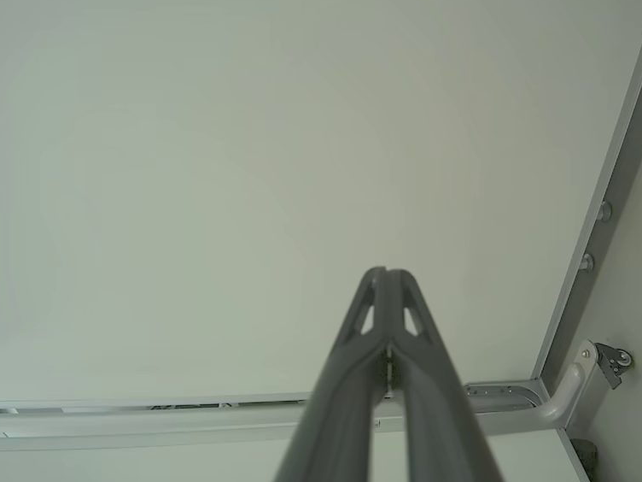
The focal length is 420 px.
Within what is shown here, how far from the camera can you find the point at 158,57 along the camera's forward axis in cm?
56.5

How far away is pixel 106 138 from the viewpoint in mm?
616

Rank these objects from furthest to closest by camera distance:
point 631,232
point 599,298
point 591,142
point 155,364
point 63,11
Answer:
point 155,364 → point 599,298 → point 631,232 → point 591,142 → point 63,11

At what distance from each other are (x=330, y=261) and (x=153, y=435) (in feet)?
1.504

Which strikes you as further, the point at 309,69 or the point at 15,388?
the point at 15,388

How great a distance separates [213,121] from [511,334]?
0.676 metres

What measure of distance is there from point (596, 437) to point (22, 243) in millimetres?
1081

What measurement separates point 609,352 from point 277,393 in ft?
2.106

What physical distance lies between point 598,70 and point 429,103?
0.797 feet

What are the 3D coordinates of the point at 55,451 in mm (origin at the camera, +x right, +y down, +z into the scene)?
(-465, 372, 779)

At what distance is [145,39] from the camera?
55.4 centimetres

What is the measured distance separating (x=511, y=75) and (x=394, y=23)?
17.9 cm

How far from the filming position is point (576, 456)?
703 mm

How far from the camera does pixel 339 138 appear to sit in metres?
0.618

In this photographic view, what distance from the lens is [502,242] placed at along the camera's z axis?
697 millimetres

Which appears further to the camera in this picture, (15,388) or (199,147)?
(15,388)

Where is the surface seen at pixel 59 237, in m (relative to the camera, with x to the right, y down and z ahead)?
(-0.403, -0.005, 0.697)

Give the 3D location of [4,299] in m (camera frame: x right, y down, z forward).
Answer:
(-0.530, 0.099, 0.760)

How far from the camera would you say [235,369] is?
0.863 metres

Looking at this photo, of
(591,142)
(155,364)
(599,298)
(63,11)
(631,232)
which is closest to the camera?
(63,11)

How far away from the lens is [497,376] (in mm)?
877

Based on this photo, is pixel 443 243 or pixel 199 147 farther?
pixel 443 243

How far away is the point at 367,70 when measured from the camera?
0.566m
